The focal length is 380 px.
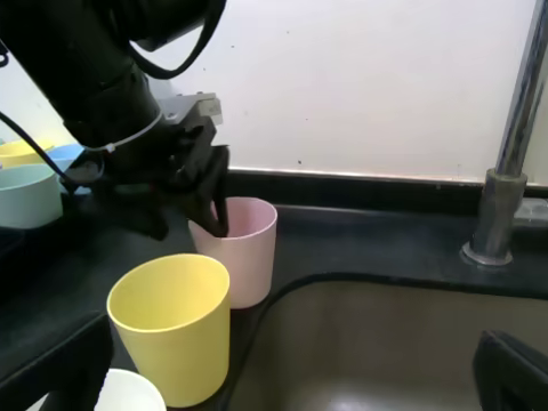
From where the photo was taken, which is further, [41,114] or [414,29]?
[41,114]

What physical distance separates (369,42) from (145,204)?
30.1cm

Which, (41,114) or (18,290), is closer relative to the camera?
(18,290)

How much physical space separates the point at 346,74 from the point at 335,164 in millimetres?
112

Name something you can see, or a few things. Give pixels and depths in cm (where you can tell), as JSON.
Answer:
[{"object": "faucet", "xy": [523, 137], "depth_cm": 32.2}, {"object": "yellow cup", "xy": [175, 321]}, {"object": "pink cup", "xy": [247, 249], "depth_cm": 30.1}]

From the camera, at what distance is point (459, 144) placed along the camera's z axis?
43.5 cm

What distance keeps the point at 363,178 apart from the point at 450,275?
16.4 cm

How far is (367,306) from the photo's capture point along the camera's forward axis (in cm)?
33.4

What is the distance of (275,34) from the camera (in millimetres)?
428

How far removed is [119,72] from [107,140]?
4.2 centimetres

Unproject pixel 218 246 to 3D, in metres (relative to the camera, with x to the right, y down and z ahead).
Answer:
(-0.043, 0.032, 0.296)

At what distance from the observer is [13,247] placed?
373 millimetres

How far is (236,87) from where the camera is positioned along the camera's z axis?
46.7 centimetres

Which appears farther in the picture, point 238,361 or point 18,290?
point 18,290

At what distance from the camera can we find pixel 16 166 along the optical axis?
1.460 feet

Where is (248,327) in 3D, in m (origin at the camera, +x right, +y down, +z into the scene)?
(-0.021, 0.102, 0.313)

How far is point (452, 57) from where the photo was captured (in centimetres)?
39.6

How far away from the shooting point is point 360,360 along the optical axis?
28.7 cm
